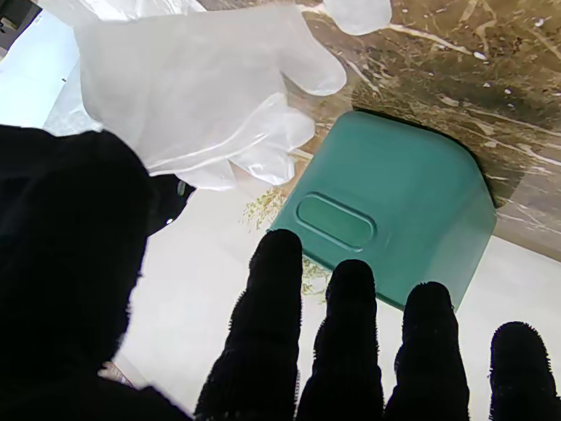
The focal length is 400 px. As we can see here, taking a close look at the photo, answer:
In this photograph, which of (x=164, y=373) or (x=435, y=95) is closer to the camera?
(x=435, y=95)

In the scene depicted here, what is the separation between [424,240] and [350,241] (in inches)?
2.40

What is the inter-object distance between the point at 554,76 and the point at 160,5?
0.331 meters

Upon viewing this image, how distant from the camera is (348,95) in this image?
14.04 inches

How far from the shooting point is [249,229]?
92.0 centimetres

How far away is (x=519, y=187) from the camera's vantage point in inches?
13.62

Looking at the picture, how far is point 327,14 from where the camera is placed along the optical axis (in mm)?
249

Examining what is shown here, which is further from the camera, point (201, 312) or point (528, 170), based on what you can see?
point (201, 312)

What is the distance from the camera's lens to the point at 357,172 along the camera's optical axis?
0.341m

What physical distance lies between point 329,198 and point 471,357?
39.8cm

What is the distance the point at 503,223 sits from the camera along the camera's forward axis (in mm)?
486

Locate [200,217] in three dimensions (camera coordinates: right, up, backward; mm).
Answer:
(-200, -18, -1037)

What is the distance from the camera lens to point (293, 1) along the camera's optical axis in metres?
0.257

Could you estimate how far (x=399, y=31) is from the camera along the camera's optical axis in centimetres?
22.3

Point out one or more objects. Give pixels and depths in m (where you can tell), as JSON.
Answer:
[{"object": "held glove", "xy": [197, 92]}, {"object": "container", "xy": [389, 202], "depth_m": 0.315}]

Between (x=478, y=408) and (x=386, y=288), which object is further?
(x=478, y=408)

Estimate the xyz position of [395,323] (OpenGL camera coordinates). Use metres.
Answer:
(0.194, -0.190, -0.646)

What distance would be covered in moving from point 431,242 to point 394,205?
4.5 centimetres
